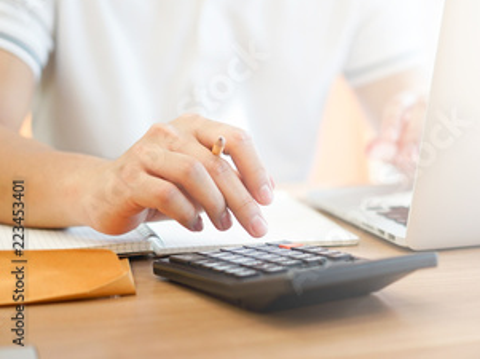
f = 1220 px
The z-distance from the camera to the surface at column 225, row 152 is 93cm.
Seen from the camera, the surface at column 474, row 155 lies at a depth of 92cm.
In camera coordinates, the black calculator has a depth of 75cm.
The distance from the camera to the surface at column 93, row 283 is 81cm.
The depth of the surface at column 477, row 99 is 90cm.
